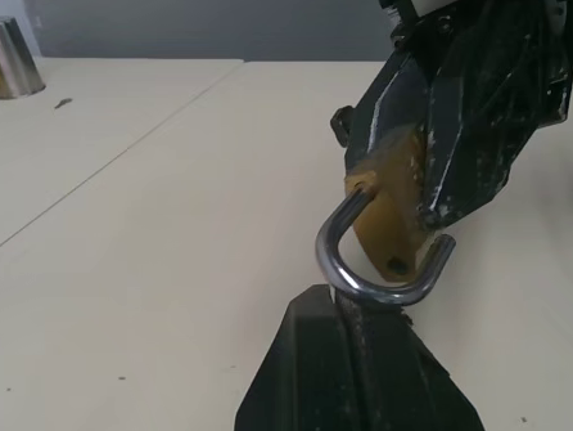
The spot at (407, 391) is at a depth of 63 mm.
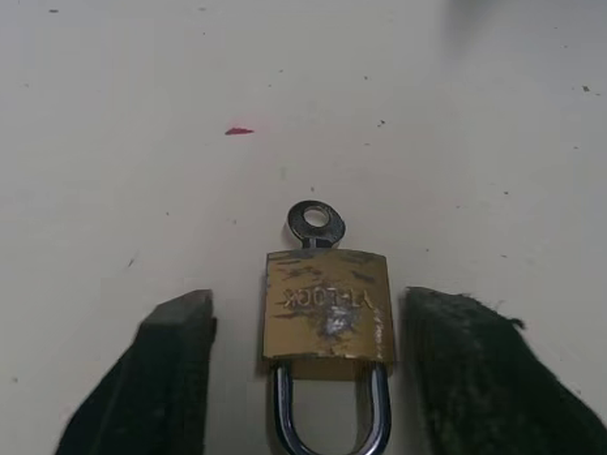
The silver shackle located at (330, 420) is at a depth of 91 mm.
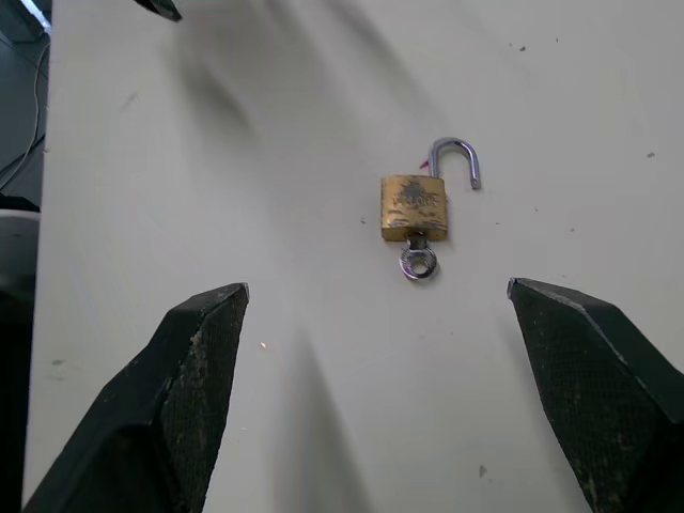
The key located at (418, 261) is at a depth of 147 mm.
